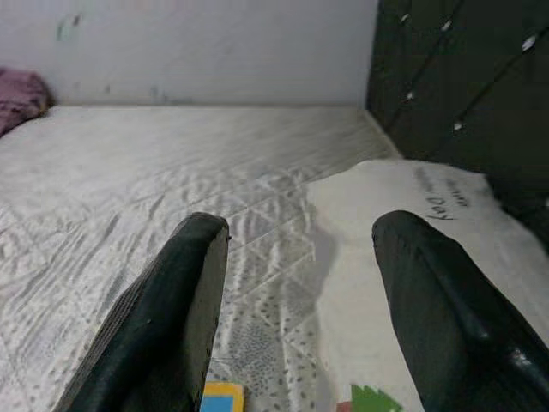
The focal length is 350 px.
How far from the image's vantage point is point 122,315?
60 mm

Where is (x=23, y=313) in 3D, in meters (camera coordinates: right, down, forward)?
(-0.388, 0.170, 0.534)

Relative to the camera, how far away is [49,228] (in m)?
0.714

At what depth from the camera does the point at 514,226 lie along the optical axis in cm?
46.7

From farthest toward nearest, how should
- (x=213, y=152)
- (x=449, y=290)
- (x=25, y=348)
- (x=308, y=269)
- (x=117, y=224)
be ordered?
(x=213, y=152) > (x=117, y=224) > (x=308, y=269) > (x=25, y=348) > (x=449, y=290)

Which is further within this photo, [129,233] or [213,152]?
[213,152]

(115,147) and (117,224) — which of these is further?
(115,147)

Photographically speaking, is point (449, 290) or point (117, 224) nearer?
point (449, 290)

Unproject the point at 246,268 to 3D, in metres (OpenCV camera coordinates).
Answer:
(-0.052, 0.117, 0.621)

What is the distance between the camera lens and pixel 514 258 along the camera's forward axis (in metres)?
0.397

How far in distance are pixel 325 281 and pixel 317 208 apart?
181mm

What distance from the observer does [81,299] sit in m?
0.554

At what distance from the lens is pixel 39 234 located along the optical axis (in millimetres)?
698

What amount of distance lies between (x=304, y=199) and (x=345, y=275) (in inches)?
15.28

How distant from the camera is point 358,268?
0.433 meters

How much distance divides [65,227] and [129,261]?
0.200 meters

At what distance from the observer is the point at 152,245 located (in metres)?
0.668

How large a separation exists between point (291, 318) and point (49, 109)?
132.8 centimetres

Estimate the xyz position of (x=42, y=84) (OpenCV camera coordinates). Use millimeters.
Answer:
(-899, -455, 1335)

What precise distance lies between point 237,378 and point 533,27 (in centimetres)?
65.0

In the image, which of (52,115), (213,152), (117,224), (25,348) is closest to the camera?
(25,348)

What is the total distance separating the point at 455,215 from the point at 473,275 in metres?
0.441

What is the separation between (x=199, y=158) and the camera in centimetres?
98.7
